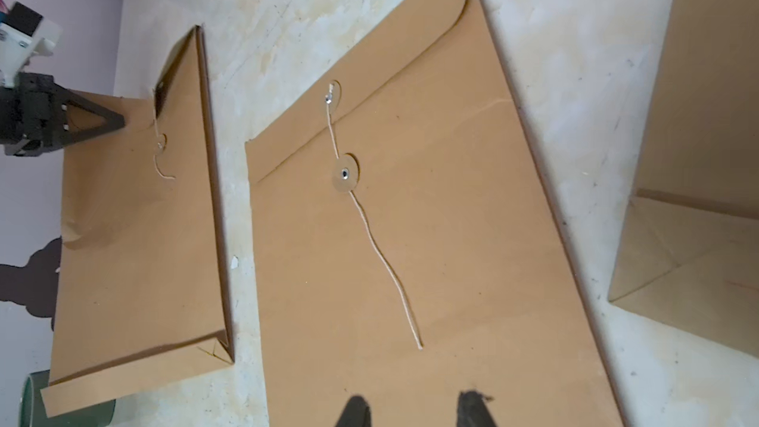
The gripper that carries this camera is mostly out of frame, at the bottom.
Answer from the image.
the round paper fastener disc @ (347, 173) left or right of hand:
left
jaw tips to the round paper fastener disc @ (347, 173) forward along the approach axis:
17.4 centimeters
